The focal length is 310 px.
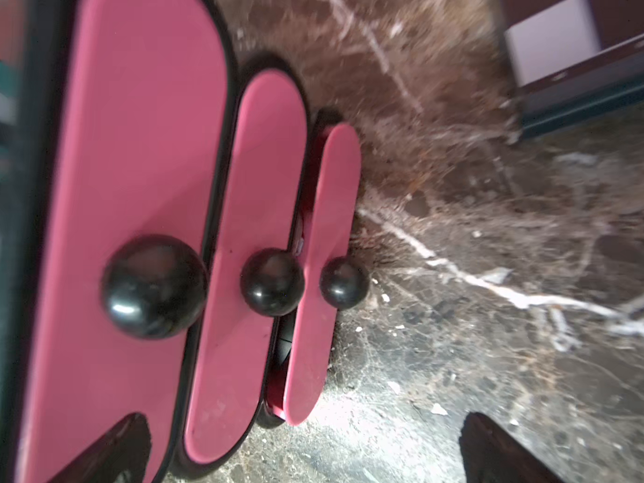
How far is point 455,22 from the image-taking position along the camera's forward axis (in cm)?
20.7

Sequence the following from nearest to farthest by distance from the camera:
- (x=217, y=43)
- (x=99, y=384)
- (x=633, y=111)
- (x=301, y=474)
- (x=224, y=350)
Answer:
(x=99, y=384)
(x=217, y=43)
(x=224, y=350)
(x=633, y=111)
(x=301, y=474)

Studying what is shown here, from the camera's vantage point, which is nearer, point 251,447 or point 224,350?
point 224,350

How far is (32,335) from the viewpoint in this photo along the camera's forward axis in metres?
0.074

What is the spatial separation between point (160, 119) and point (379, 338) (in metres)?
0.178

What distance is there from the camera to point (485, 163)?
0.635 feet

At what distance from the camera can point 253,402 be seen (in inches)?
6.75

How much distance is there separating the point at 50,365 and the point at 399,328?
0.599ft

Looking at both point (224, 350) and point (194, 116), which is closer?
point (194, 116)

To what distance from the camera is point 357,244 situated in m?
0.228

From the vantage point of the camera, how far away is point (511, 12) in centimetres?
15.9

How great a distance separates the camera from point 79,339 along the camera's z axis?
0.084 metres

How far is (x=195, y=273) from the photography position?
0.096 meters

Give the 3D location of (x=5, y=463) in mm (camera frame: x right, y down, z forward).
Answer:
(-77, 50, 69)

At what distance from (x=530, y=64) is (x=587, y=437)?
0.566ft

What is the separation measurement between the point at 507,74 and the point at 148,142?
0.198 meters

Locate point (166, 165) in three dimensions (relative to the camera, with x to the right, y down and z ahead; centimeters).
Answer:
(-5.2, -2.4, 10.2)

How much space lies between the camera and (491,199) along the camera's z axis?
0.626ft

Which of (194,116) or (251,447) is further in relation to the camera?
(251,447)

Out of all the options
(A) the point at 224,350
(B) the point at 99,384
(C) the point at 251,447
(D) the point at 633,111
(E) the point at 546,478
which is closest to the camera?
(E) the point at 546,478

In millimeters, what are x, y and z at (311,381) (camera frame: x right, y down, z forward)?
(-8, 85, 202)

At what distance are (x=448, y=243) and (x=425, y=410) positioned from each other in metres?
0.099

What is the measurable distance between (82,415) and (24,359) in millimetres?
24
